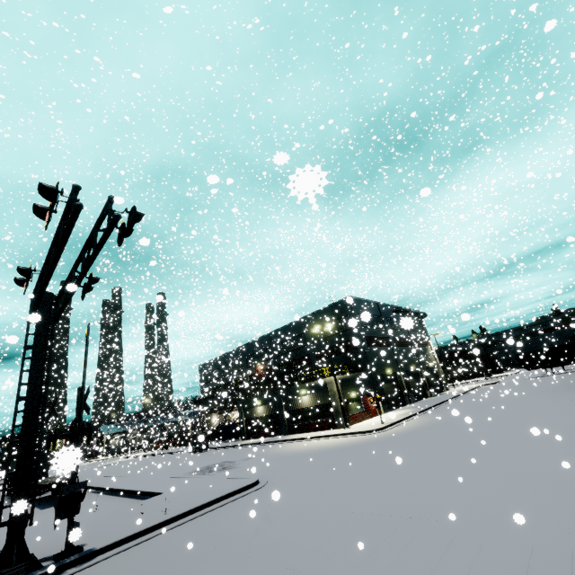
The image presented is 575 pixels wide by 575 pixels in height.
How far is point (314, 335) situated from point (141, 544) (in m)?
34.1

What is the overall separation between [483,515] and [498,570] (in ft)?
7.50

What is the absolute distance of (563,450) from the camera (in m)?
10.0

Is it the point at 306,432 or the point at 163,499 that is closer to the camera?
the point at 163,499

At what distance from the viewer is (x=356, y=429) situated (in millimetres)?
25219

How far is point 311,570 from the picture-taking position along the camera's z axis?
20.0ft

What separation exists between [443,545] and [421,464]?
6.55m

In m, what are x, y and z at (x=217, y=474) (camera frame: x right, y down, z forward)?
(-4.65, 12.50, 19.19)

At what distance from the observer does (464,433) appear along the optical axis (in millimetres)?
15906

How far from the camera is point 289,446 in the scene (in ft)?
83.7

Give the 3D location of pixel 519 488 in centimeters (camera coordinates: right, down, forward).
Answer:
(635, 549, 786)

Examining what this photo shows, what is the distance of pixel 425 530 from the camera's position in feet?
22.1

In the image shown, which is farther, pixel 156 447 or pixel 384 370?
pixel 156 447

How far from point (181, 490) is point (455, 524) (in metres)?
14.1

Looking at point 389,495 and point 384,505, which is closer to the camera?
point 384,505

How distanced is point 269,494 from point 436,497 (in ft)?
22.8

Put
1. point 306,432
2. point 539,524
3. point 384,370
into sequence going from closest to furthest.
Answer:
point 539,524
point 306,432
point 384,370

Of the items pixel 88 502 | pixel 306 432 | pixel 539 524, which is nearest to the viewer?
pixel 539 524

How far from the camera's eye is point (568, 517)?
6.07 m

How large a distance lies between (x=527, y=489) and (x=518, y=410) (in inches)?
594

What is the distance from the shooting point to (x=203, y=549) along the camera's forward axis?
27.1 feet

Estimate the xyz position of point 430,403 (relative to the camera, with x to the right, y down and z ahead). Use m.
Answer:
(16.64, 13.51, 33.38)

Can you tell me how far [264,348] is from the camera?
49.7 meters
